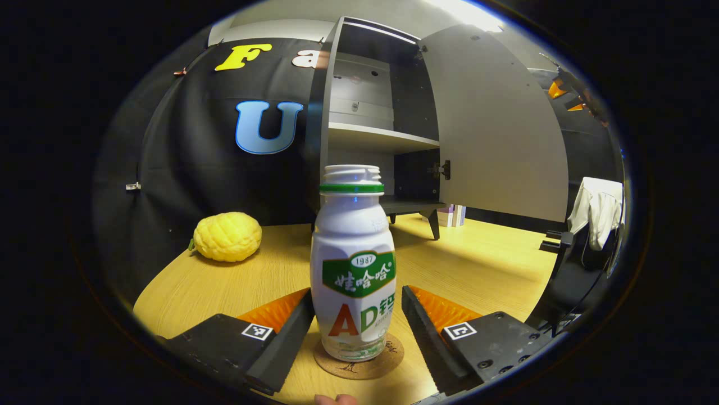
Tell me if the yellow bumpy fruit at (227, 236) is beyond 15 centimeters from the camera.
Yes.
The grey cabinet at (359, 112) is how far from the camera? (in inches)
24 inches.
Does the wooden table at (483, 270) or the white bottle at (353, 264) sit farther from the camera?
The wooden table.
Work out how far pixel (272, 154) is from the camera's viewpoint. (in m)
0.67 meters.
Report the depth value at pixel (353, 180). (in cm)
10 centimeters.
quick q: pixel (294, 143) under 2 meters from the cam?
Yes.
